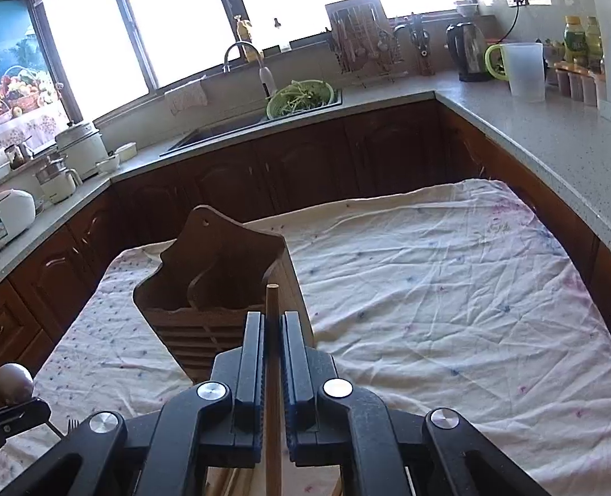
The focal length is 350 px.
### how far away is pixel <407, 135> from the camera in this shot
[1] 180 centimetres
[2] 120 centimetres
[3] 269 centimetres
2

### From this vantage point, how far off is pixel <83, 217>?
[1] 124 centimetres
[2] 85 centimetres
1

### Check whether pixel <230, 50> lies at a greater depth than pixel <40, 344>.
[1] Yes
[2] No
1

